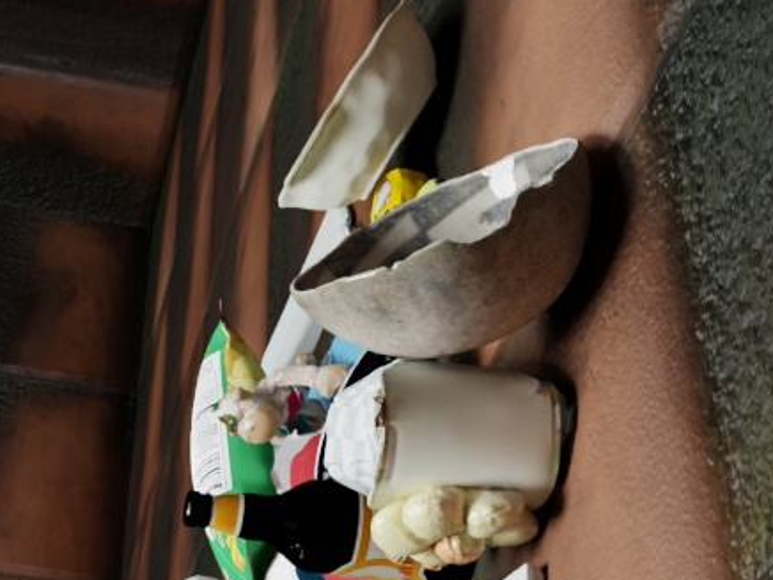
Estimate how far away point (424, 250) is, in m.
0.868
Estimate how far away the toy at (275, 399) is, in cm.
128.2
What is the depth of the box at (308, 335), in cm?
155.8
